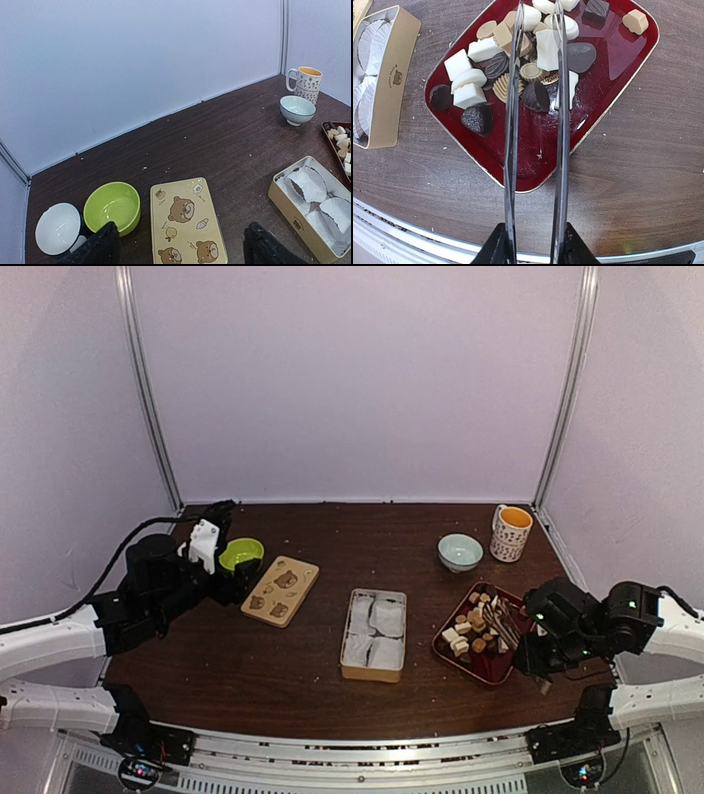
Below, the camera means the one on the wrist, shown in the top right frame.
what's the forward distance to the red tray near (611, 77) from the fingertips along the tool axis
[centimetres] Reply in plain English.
Along the gripper's pointing direction, the red tray near (611, 77) lies ahead of the fingertips by 11.7 centimetres.
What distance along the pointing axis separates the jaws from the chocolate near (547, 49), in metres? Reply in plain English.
The approach depth from the fingertips to the chocolate near (547, 49) is about 0.113 metres.
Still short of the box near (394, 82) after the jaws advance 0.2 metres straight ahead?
no
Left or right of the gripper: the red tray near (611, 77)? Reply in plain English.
To reach the red tray near (611, 77), the hand has to go right.
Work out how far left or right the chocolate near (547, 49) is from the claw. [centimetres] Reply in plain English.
The left/right displacement of the chocolate near (547, 49) relative to the tool tip is 1.3 centimetres right.
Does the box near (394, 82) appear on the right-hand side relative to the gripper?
no
